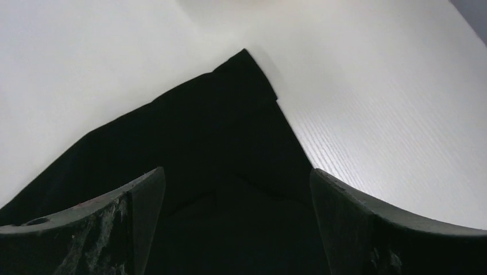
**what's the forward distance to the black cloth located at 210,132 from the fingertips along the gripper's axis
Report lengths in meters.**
0.10 metres

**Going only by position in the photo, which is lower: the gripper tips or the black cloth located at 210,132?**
the gripper tips

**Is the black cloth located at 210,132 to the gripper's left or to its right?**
left

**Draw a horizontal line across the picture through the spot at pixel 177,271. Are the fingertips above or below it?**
above

